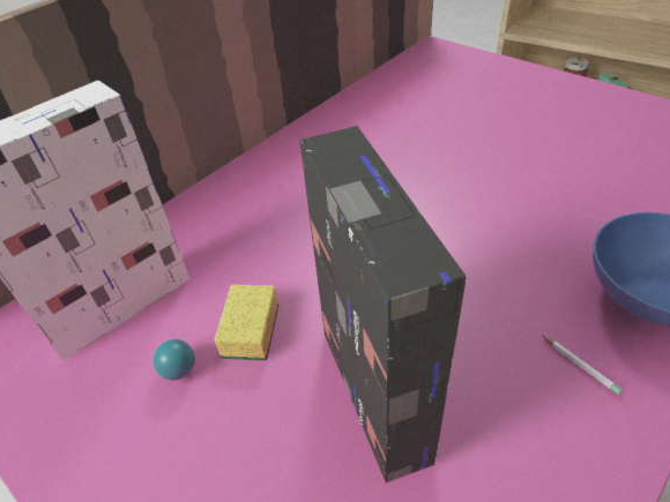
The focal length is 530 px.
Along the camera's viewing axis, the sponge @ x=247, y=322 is 26.2 inches out.
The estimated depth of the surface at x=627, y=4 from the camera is 63.5 inches.
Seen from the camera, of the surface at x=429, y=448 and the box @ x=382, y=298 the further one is the surface at x=429, y=448.
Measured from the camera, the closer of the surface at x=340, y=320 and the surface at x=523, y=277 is the surface at x=340, y=320.
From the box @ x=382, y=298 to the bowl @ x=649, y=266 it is 21.6 inches.
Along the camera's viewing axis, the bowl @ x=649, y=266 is 28.9 inches out.
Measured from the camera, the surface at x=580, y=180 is 34.8 inches away.
